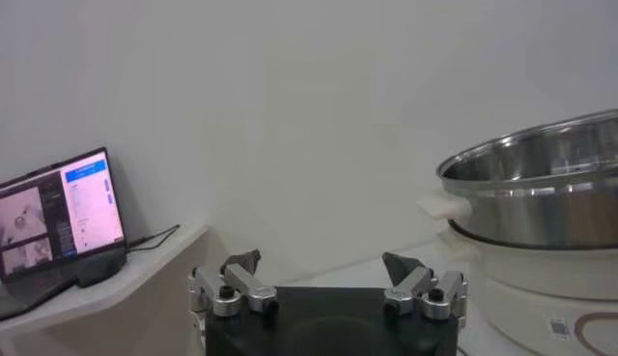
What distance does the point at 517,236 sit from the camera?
0.325m

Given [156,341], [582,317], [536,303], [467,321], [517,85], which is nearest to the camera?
[582,317]

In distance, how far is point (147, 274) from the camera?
52.6 centimetres

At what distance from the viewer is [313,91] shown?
712mm

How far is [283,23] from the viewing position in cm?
69.5

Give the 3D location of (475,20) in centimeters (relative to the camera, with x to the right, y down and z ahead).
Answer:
(33.9, -32.4, 64.5)

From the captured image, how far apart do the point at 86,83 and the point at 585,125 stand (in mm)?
1020

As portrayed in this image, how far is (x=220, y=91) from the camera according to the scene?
73.8 centimetres

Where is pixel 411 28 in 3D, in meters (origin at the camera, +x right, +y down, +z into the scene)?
(0.213, -0.316, 0.664)

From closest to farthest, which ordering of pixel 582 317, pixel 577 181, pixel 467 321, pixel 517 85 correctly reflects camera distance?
pixel 577 181 → pixel 582 317 → pixel 467 321 → pixel 517 85

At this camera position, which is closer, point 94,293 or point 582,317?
point 582,317

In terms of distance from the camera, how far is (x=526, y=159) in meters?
0.503

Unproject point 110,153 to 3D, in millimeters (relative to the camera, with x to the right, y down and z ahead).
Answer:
(-507, -66, 800)

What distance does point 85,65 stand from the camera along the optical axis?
76.8cm

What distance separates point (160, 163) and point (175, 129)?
97 mm

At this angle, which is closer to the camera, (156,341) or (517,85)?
(517,85)

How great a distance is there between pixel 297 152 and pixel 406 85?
0.280m

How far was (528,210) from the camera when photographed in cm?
30.5

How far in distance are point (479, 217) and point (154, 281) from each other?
80.6 centimetres

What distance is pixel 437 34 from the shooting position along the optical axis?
65.9cm

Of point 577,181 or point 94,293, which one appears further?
point 94,293

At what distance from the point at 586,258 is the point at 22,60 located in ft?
3.777

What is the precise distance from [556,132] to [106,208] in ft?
3.050
